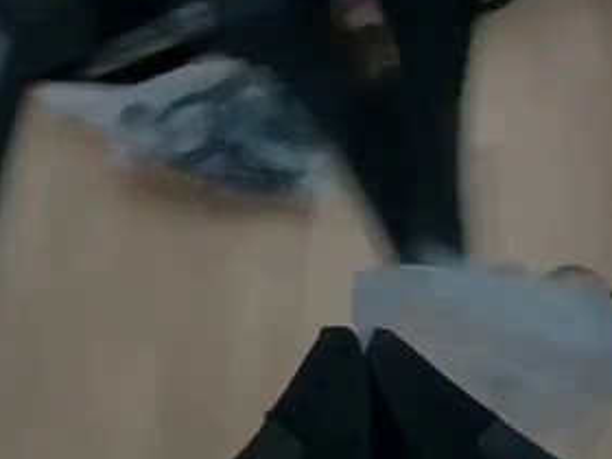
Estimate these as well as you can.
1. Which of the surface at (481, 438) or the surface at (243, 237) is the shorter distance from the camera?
surface at (481, 438)
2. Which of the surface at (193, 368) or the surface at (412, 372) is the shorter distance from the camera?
surface at (412, 372)
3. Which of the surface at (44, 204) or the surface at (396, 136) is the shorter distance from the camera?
surface at (396, 136)
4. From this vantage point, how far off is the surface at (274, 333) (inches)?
17.1
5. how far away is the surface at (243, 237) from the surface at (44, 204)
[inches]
5.4
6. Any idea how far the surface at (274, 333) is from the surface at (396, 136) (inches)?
11.1
